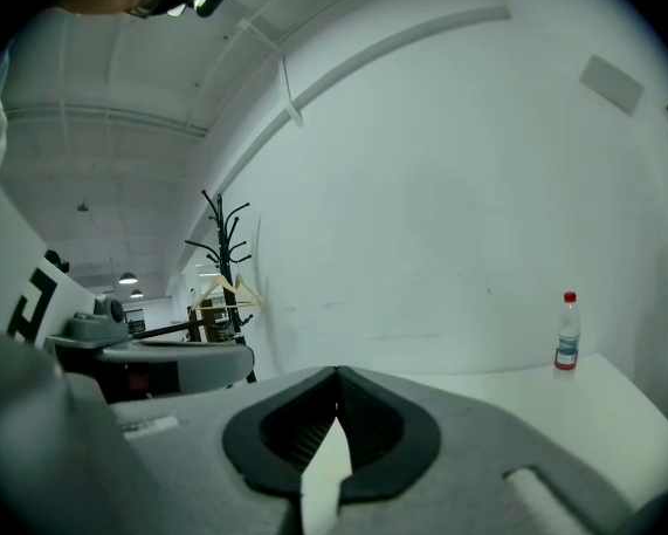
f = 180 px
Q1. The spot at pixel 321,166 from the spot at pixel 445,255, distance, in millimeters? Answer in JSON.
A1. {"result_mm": 654}

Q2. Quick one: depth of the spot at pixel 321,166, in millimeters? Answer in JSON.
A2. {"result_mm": 768}

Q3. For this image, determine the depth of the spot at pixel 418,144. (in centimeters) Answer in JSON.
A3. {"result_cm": 51.2}

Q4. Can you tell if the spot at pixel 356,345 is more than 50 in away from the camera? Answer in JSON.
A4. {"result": false}

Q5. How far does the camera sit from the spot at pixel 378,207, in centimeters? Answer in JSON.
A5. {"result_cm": 61.6}

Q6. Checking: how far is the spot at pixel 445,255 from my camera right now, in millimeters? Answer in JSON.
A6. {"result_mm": 491}

